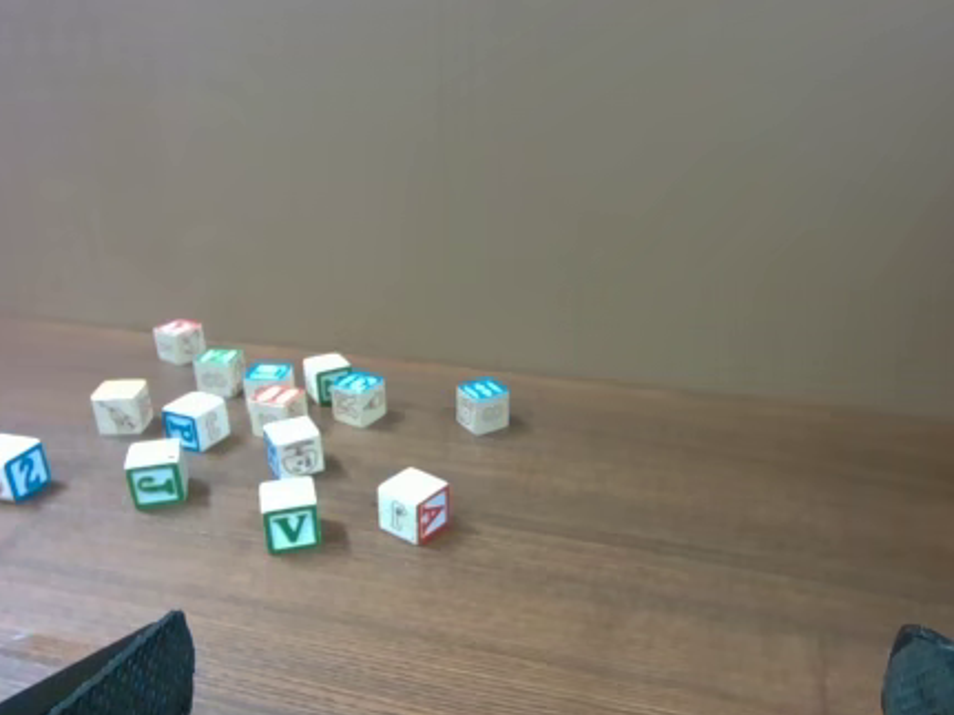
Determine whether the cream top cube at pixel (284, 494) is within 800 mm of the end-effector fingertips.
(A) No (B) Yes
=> B
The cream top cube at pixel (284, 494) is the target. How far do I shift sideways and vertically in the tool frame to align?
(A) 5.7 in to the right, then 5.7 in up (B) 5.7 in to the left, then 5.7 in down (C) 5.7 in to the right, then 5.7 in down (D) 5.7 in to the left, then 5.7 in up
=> B
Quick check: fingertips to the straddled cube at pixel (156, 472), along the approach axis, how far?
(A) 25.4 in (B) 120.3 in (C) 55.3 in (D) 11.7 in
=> D
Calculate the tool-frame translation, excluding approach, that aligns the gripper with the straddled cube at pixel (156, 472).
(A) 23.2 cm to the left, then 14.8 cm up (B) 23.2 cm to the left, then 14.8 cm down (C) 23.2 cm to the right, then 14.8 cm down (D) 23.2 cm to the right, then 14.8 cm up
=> B
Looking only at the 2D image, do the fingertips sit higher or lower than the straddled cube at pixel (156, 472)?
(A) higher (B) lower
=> B
